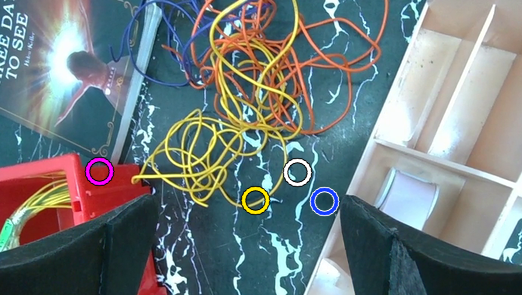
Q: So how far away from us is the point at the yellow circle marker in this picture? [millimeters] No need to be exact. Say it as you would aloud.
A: Two hundred fifty-nine millimetres
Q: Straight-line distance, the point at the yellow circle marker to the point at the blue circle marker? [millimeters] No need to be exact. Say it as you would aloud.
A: Fifty-five millimetres
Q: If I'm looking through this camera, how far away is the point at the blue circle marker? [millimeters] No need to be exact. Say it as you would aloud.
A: Two hundred forty-three millimetres
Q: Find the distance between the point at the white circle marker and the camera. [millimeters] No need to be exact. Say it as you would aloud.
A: Two hundred forty-nine millimetres
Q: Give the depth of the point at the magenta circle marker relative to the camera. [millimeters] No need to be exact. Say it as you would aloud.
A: Two hundred thirty-nine millimetres
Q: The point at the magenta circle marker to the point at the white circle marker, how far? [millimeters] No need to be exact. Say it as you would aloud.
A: One hundred forty-six millimetres
